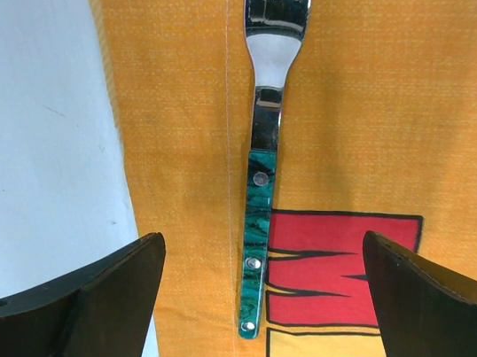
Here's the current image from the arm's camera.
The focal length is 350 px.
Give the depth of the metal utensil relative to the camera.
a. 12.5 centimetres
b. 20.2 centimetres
a
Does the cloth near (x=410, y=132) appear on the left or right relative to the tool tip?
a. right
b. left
a
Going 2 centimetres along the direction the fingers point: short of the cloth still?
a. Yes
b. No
a
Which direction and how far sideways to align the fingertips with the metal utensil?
Right by 0.5 centimetres
